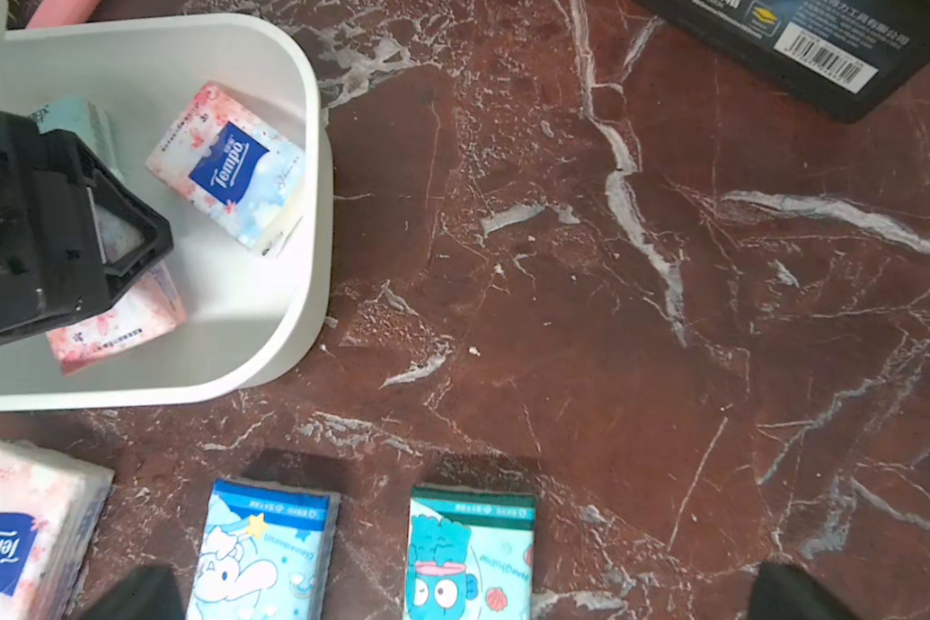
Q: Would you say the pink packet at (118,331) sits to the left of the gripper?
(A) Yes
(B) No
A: (A)
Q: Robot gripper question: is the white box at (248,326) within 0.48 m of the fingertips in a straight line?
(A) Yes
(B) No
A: (A)
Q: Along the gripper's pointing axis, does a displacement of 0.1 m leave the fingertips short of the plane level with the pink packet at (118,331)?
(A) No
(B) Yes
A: (B)
